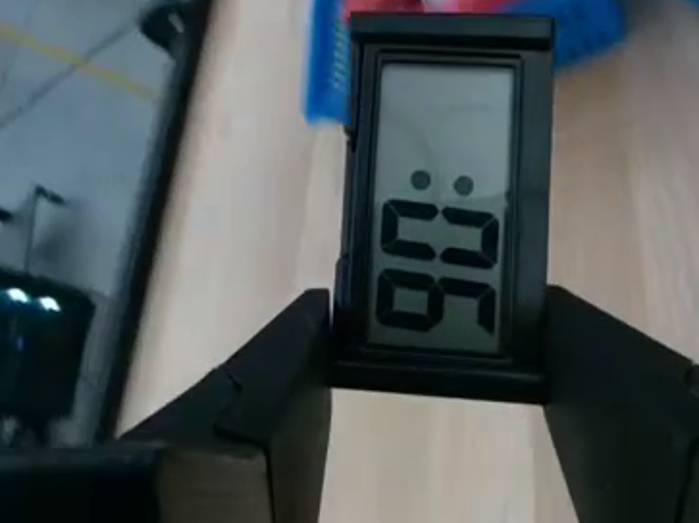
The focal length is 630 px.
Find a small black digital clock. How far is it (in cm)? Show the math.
Position in the image: (447, 204)
Edge pixels: (436, 394), (447, 15)
Size in the image = sqrt((447 - 436)^2 + (394 - 15)^2) = 379 px
True size ≈ 5.8 cm
Depth = focal length * true size / size in the image = 630 * 5.8 / 379 = 9.6 cm
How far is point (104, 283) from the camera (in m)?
2.36
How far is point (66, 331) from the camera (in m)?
2.23
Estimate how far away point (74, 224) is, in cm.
277.2
